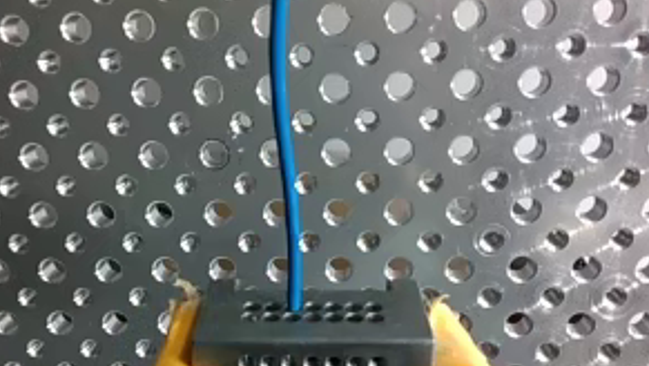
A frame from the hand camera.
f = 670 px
(1) Find the distance between the point at column 355, row 85 and the camera. Round it.
Solution: Around 0.21 m.
(2) Find the distance between the point at column 518, row 72 and the camera. Round it.
Solution: Around 0.21 m.
(3) Find the distance between the point at column 47, row 364 and the camera. Round it.
Solution: Around 0.24 m.
(4) Find the distance between the point at column 250, row 190 and the camera. Round it.
Solution: Around 0.22 m.
